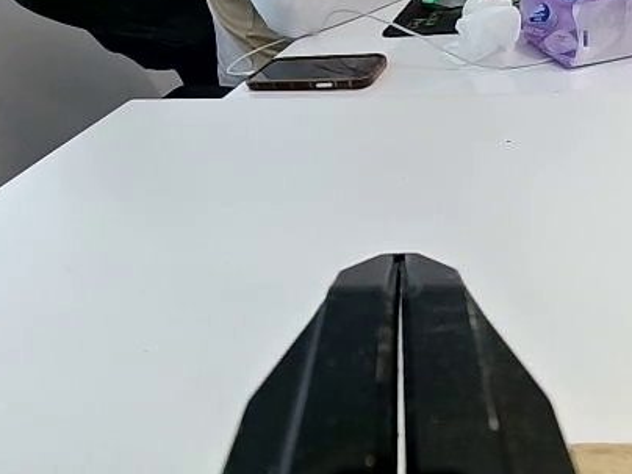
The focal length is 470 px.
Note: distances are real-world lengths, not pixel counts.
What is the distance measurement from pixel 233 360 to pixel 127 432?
50mm

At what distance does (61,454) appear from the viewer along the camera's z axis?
0.22 meters

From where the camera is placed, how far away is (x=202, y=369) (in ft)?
0.77

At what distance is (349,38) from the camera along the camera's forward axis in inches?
24.68

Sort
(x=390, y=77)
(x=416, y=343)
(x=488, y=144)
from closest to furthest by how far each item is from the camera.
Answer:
(x=416, y=343) → (x=488, y=144) → (x=390, y=77)

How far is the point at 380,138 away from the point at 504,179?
0.389ft

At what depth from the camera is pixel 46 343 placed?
278 millimetres

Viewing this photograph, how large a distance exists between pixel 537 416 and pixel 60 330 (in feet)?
0.92

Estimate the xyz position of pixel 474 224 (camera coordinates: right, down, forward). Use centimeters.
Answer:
(9.4, -0.7, 26.9)

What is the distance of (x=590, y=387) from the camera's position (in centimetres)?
17.5

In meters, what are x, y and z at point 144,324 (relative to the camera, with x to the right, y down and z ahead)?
(-0.089, 0.047, 0.271)

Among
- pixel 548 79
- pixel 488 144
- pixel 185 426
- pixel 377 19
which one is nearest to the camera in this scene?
pixel 185 426

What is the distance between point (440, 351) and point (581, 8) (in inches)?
17.88

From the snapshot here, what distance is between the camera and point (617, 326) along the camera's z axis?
0.19 meters

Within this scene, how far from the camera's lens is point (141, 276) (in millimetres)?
306

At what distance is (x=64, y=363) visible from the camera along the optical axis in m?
0.26

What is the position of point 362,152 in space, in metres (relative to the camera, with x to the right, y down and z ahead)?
(0.037, -0.066, 0.370)

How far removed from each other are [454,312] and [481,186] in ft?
0.81

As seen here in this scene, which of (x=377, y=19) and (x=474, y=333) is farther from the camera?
(x=377, y=19)

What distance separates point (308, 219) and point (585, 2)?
32.3 centimetres

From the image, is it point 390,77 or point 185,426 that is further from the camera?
point 390,77

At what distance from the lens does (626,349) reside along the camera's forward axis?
0.597ft
